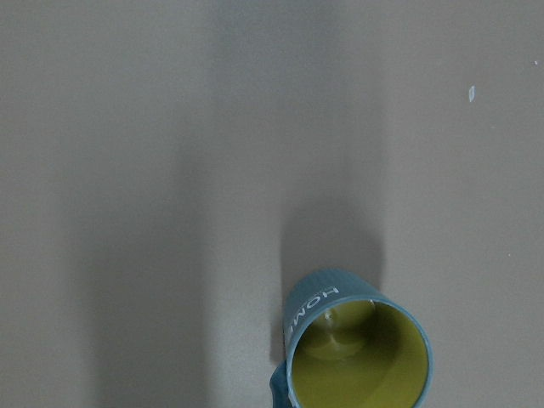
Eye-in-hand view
Between the slate-blue cup seen at (356, 348) and the point at (362, 263), the distance is 6.9 centimeters.
As the crow flies, the point at (281, 220) to the point at (35, 294) is 20.2 centimeters.
From the lens, the slate-blue cup seen at (356, 348) is about 31.7 centimeters away.
Along the camera's viewing axis, the point at (362, 263) is 31.9 centimeters out.
